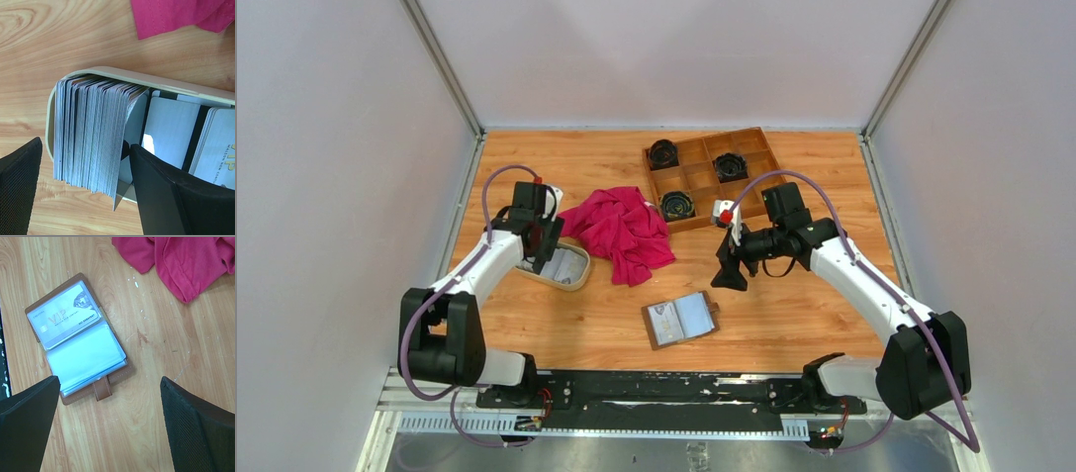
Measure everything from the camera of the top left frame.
I wonder which is closer to the gripper fingertips, the cream dish at pixel (169, 85) or the upright credit cards at pixel (90, 132).
Answer: The upright credit cards.
